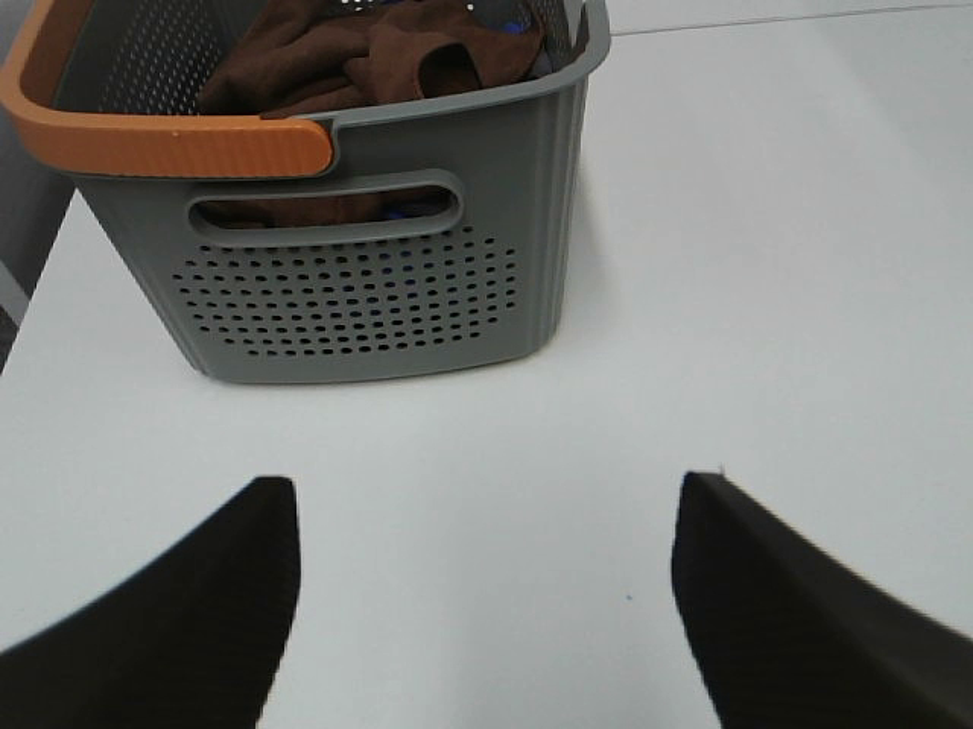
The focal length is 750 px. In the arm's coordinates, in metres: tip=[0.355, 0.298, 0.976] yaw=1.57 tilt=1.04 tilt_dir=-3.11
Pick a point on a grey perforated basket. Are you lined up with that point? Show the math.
Grey perforated basket: at (365, 289)
Going straight down, the gripper lands: below the image
Gap right in the image ≈ -0.064 m
Gap up in the image ≈ 0.202 m
Image right, in the arm's axes = (cos(yaw), sin(yaw)) = (cos(1.57), sin(1.57)) = (0.001, 1.000)
Image up, in the arm's axes = (-sin(yaw), cos(yaw)) = (-1.000, 0.001)
Move = gap right · image right + gap up · image up = -0.064 · (0.001, 1.000) + 0.202 · (-1.000, 0.001) = (-0.202, -0.064) m
Target = tip + move = (0.355, 0.298) + (-0.202, -0.064) = (0.153, 0.234) m
Distance to move = √((-0.202)² + (-0.064)²) = 0.212 m
Lined up (within 0.02 m)? 0.212 ≥ 0.02, so no
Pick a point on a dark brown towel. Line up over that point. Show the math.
Dark brown towel: at (365, 63)
Going straight down, the gripper lands: below the image
Gap right in the image ≈ -0.069 m
Gap up in the image ≈ 0.327 m
Image right, in the arm's axes = (cos(yaw), sin(yaw)) = (cos(1.57), sin(1.57)) = (0.001, 1.000)
Image up, in the arm's axes = (-sin(yaw), cos(yaw)) = (-1.000, 0.001)
Move = gap right · image right + gap up · image up = -0.069 · (0.001, 1.000) + 0.327 · (-1.000, 0.001) = (-0.327, -0.069) m
Target = tip + move = (0.355, 0.298) + (-0.327, -0.069) = (0.028, 0.229) m
Distance to move = √((-0.327)² + (-0.069)²) = 0.334 m
Lined up already (within 0.02 m)? 0.334 ≥ 0.02, so no
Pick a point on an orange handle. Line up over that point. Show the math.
Orange handle: at (151, 145)
Going straight down, the gripper lands: below the image
Gap right in the image ≈ -0.134 m
Gap up in the image ≈ 0.194 m
Image right, in the arm's axes = (cos(yaw), sin(yaw)) = (cos(1.57), sin(1.57)) = (0.001, 1.000)
Image up, in the arm's axes = (-sin(yaw), cos(yaw)) = (-1.000, 0.001)
Move = gap right · image right + gap up · image up = -0.134 · (0.001, 1.000) + 0.194 · (-1.000, 0.001) = (-0.194, -0.134) m
Target = tip + move = (0.355, 0.298) + (-0.194, -0.134) = (0.161, 0.164) m
Distance to move = √((-0.194)² + (-0.134)²) = 0.236 m
Lined up already (within 0.02 m)? 0.236 ≥ 0.02, so no
